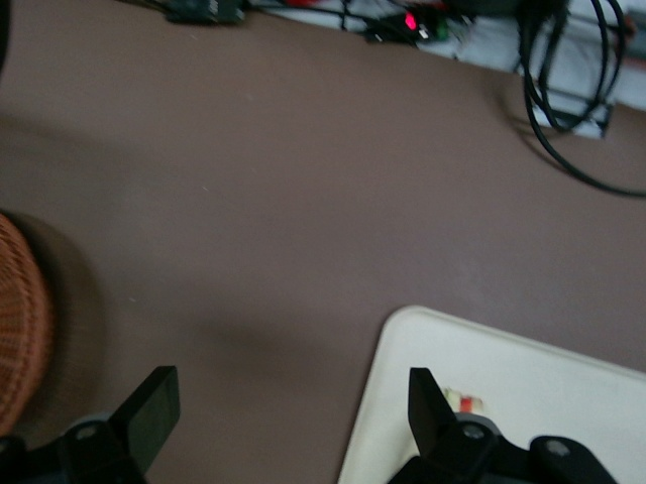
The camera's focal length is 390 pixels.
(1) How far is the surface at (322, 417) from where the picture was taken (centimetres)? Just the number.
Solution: 39.0
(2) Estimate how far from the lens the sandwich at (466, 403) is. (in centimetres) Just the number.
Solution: 38.1
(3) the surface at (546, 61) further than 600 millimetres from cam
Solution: no
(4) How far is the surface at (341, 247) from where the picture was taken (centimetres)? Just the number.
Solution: 41.0
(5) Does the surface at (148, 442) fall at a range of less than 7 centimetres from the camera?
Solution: no
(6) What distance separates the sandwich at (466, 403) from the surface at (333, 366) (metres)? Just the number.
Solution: 0.135
